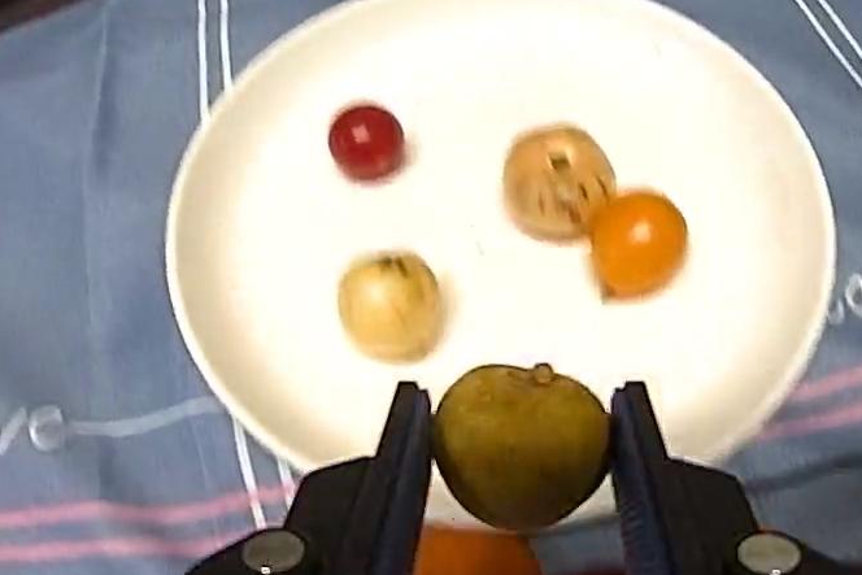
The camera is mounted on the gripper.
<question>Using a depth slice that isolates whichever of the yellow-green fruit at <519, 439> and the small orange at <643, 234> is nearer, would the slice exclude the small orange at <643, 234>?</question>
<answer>yes</answer>
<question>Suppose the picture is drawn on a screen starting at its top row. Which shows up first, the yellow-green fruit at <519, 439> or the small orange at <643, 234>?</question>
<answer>the small orange</answer>
